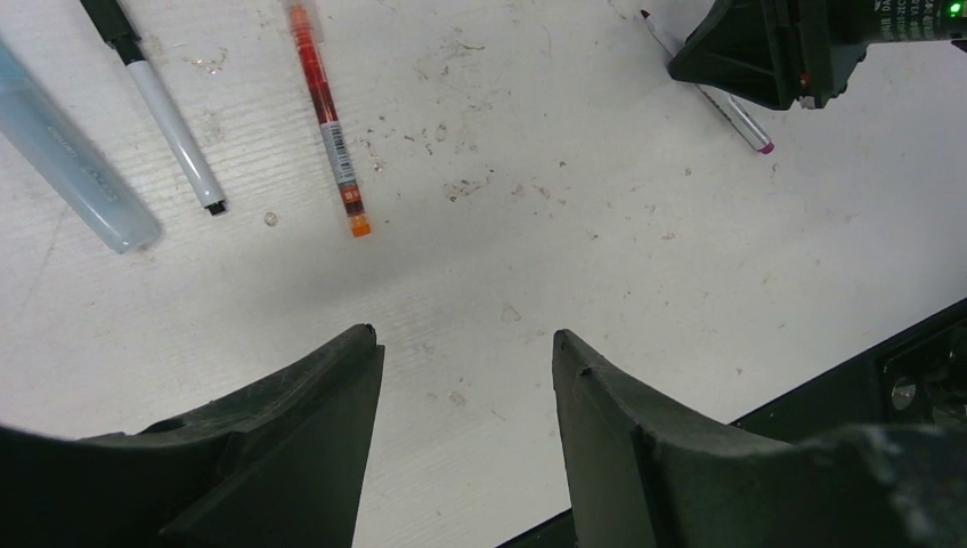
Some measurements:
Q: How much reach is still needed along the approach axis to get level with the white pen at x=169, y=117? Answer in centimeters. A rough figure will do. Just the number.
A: 11
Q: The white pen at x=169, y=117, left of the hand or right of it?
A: left
